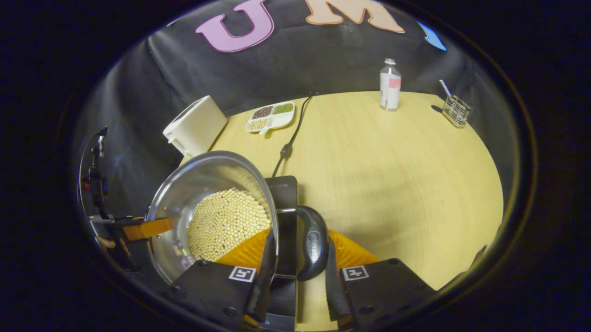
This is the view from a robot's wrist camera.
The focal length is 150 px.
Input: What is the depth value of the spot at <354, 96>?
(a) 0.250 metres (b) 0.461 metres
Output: b
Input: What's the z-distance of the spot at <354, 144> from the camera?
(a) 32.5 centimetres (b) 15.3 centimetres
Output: a
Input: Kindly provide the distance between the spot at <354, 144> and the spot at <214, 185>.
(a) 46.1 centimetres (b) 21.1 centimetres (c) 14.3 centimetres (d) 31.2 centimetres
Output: d
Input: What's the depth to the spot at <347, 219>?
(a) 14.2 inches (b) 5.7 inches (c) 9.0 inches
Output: c
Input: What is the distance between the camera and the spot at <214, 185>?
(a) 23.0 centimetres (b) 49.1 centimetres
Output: a
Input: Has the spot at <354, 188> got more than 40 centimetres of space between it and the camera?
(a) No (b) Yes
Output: a
